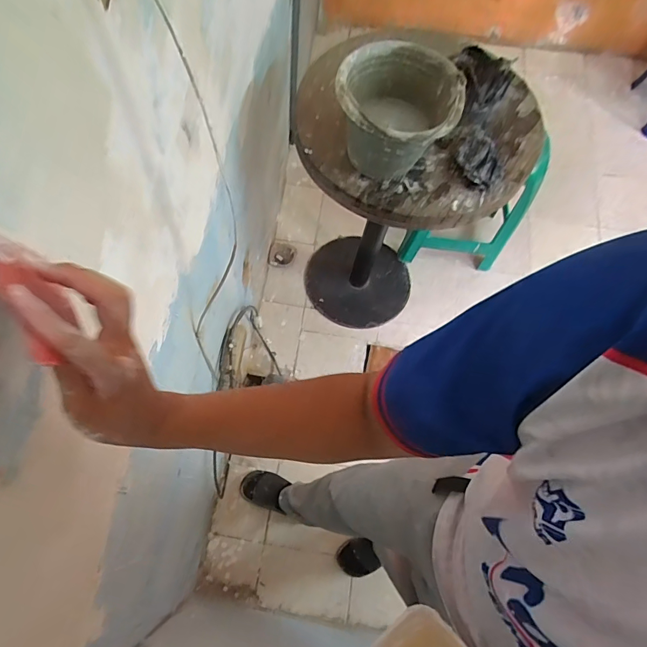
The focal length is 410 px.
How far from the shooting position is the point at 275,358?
159.7 centimetres

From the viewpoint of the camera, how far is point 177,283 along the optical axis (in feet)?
2.359

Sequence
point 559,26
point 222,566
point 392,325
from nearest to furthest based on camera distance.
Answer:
point 222,566 → point 392,325 → point 559,26

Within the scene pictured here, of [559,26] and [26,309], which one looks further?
[559,26]

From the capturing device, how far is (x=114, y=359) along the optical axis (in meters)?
0.287

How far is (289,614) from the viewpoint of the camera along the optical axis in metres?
1.180

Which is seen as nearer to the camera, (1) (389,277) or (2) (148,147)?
(2) (148,147)

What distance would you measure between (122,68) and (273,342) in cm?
121.3

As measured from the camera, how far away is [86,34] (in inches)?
15.25

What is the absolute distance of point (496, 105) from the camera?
1.108 m

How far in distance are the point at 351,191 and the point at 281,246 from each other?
894 millimetres

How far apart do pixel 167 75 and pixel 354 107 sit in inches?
15.21

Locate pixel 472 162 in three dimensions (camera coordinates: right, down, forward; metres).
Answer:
(0.318, -0.340, 1.013)

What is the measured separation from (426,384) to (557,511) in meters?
0.132

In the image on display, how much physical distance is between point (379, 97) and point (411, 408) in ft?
2.926

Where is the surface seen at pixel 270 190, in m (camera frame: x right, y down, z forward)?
(-0.241, -0.555, 1.877)

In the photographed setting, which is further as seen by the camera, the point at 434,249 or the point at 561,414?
the point at 434,249

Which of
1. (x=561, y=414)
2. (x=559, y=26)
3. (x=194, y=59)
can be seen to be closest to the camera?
(x=561, y=414)

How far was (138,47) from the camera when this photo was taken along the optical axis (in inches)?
19.40

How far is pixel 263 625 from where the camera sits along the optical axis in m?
0.959

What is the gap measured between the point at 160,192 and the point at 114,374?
1.294 ft

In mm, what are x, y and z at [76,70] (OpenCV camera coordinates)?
(-223, -222, 386)

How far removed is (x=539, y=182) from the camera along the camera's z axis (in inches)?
67.17
